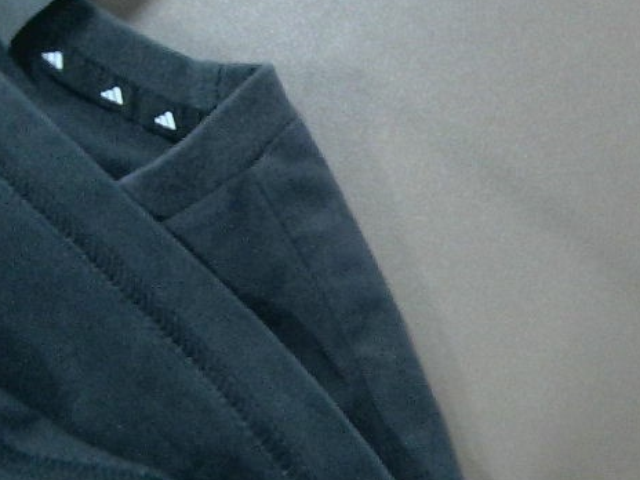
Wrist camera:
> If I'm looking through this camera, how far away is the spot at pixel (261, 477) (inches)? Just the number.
6.4
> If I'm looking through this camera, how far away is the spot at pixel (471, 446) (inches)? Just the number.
6.4
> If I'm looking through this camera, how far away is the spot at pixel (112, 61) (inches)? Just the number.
7.6
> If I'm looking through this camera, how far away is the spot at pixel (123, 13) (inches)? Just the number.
7.8
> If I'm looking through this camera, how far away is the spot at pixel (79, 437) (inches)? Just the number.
7.0
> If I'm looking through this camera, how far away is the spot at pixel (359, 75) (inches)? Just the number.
7.2
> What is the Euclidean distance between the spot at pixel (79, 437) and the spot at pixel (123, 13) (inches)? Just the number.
4.9
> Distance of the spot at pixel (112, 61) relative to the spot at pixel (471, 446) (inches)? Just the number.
5.8
